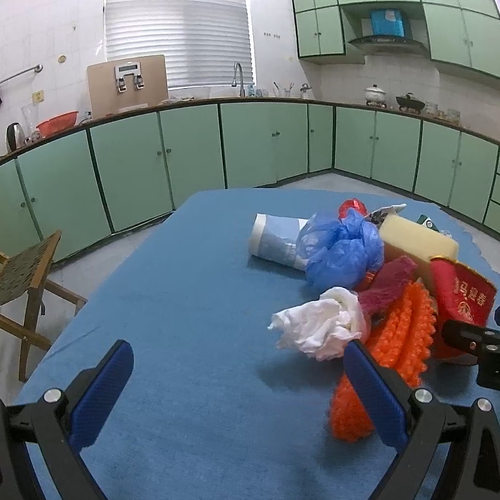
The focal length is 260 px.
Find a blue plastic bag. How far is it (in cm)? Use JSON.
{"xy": [341, 250], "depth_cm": 21.4}
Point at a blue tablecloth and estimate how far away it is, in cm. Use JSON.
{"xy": [175, 333], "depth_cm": 22.7}
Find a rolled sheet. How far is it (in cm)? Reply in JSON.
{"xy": [279, 241], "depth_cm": 28.0}
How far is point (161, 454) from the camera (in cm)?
13.5
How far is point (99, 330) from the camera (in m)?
0.234
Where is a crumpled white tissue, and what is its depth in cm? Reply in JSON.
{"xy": [321, 328], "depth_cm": 16.2}
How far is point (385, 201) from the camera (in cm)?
45.6
